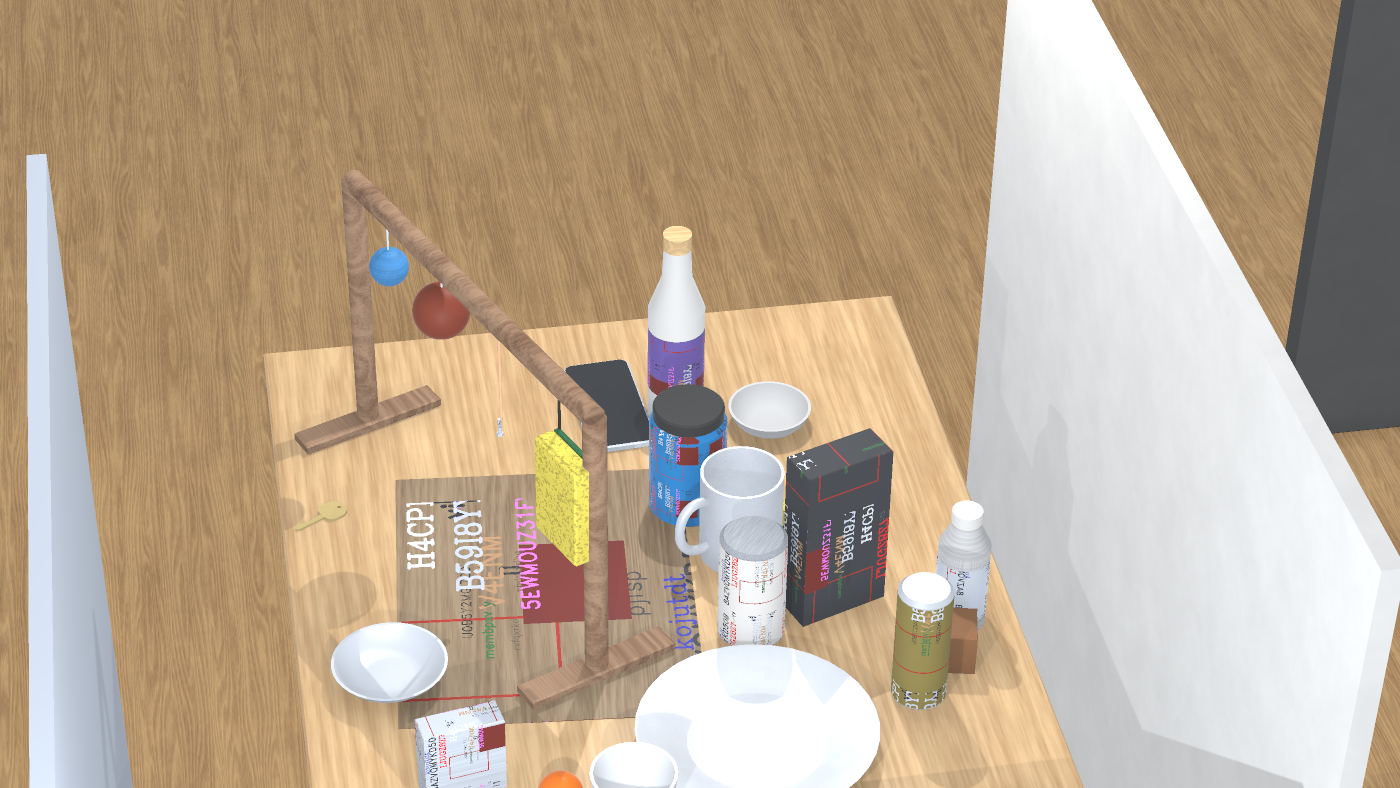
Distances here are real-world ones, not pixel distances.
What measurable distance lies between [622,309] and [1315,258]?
1.14m

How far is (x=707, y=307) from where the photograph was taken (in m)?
5.00

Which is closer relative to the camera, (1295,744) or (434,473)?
(1295,744)

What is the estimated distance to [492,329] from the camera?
2.87m

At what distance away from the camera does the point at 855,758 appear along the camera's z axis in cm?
283.6

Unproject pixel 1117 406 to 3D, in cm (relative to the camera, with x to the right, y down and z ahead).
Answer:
(40.9, 1.2, 299.9)

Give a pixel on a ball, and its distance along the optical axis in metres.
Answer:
[389,266], 3.040 metres

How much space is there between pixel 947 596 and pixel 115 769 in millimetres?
1039

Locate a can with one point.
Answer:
(752, 581)

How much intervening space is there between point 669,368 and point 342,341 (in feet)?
5.86

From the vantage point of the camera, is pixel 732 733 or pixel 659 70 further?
pixel 659 70

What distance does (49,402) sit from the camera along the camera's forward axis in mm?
2831

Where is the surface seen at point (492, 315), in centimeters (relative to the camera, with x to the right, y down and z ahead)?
(-19.5, -7.4, 286.9)

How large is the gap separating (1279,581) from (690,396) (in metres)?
0.73

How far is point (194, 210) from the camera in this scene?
5204mm

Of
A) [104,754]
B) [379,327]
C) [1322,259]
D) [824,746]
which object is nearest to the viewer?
[824,746]

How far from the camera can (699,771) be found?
2835 mm

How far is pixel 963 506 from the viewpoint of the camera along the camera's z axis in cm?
294.2

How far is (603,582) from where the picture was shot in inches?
112.95
